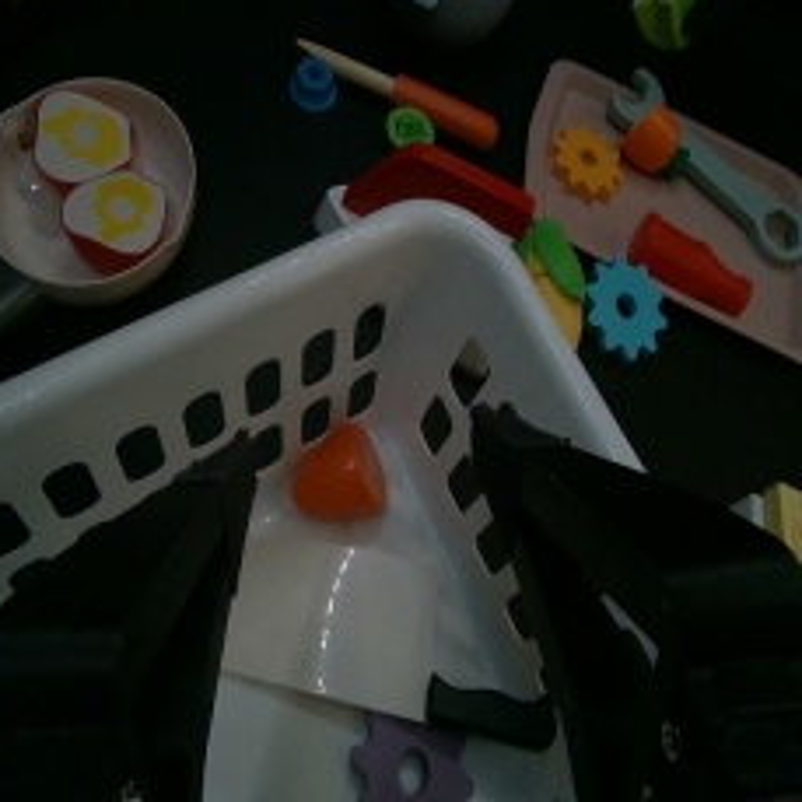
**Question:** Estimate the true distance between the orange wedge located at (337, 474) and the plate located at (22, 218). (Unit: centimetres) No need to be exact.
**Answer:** About 21 cm.

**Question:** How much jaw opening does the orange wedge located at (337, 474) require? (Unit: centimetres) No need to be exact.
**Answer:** About 4 cm.

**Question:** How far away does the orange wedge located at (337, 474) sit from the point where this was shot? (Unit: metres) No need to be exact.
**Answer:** About 0.26 m.

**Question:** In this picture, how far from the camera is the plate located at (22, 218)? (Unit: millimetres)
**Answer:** About 308 mm.

